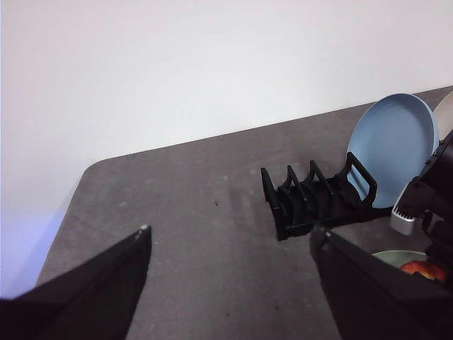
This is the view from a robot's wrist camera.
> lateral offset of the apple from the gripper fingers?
It comes to 8.6 in to the right.
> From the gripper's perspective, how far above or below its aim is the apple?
Estimate: 6.2 in down.
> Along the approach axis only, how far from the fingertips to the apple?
7.2 in more.
